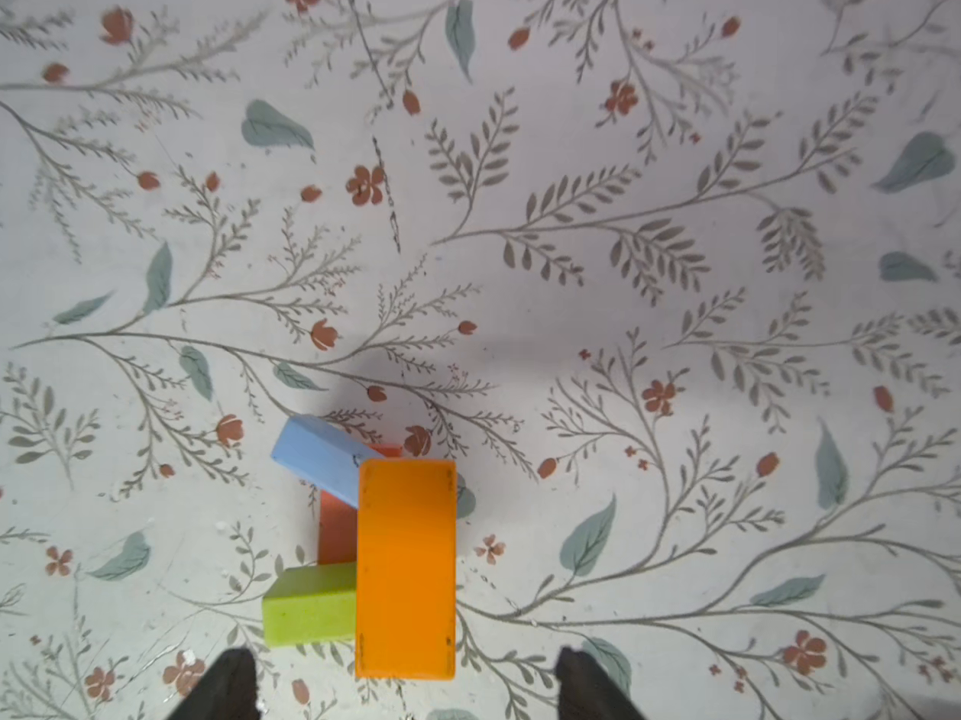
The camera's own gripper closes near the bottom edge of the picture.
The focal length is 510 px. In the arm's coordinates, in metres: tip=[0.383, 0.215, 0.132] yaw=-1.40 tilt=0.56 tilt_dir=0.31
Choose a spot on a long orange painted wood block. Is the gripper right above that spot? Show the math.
Long orange painted wood block: at (406, 569)
Going straight down, the gripper lands at: (418, 591)
Error right in the picture ≈ -0.003 m
Error up in the picture ≈ 0.006 m
Picture right, in the arm's axes = (cos(yaw), sin(yaw)) = (cos(-1.40), sin(-1.40)) = (0.170, -0.985)
Picture up, in the arm's axes = (-sin(yaw), cos(yaw)) = (0.985, 0.170)
Move = error right * picture right + error up * picture up = -0.003 * (0.170, -0.985) + 0.006 * (0.985, 0.170) = (0.005, 0.004) m
Target = tip + move = (0.383, 0.215) + (0.005, 0.004) = (0.388, 0.219) m
Distance to move = sqrt(0.005^2 + 0.004^2) = 0.006 m
Lined up (within 0.02 m)? 0.006 < 0.02, so yes
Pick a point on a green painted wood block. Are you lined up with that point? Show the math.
Green painted wood block: at (309, 605)
Going straight down, the gripper lands at: (418, 591)
Error right in the picture ≈ -0.035 m
Error up in the picture ≈ -0.008 m
Picture right, in the arm's axes = (cos(yaw), sin(yaw)) = (cos(-1.40), sin(-1.40)) = (0.170, -0.985)
Picture up, in the arm's axes = (-sin(yaw), cos(yaw)) = (0.985, 0.170)
Move = error right * picture right + error up * picture up = -0.035 * (0.170, -0.985) + (-0.008) * (0.985, 0.170) = (-0.014, 0.033) m
Target = tip + move = (0.383, 0.215) + (-0.014, 0.033) = (0.369, 0.248) m
Distance to move = sqrt((-0.014)^2 + 0.033^2) = 0.036 m
Lined up (within 0.02 m)? 0.036 >= 0.02, so no
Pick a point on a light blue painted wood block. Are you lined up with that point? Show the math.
Light blue painted wood block: at (317, 459)
Going straight down, the gripper lands at: (418, 591)
Error right in the picture ≈ -0.034 m
Error up in the picture ≈ 0.035 m
Picture right, in the arm's axes = (cos(yaw), sin(yaw)) = (cos(-1.40), sin(-1.40)) = (0.170, -0.985)
Picture up, in the arm's axes = (-sin(yaw), cos(yaw)) = (0.985, 0.170)
Move = error right * picture right + error up * picture up = -0.034 * (0.170, -0.985) + 0.035 * (0.985, 0.170) = (0.029, 0.039) m
Target = tip + move = (0.383, 0.215) + (0.029, 0.039) = (0.412, 0.254) m
Distance to move = sqrt(0.029^2 + 0.039^2) = 0.049 m
Lined up (within 0.02 m)? 0.049 >= 0.02, so no
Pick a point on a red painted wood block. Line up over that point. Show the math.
Red painted wood block: at (336, 533)
Going straight down, the gripper lands at: (418, 591)
Error right in the picture ≈ -0.033 m
Error up in the picture ≈ 0.008 m
Picture right, in the arm's axes = (cos(yaw), sin(yaw)) = (cos(-1.40), sin(-1.40)) = (0.170, -0.985)
Picture up, in the arm's axes = (-sin(yaw), cos(yaw)) = (0.985, 0.170)
Move = error right * picture right + error up * picture up = -0.033 * (0.170, -0.985) + 0.008 * (0.985, 0.170) = (0.002, 0.034) m
Target = tip + move = (0.383, 0.215) + (0.002, 0.034) = (0.385, 0.249) m
Distance to move = sqrt(0.002^2 + 0.034^2) = 0.034 m
Already lined up (within 0.02 m)? 0.034 >= 0.02, so no
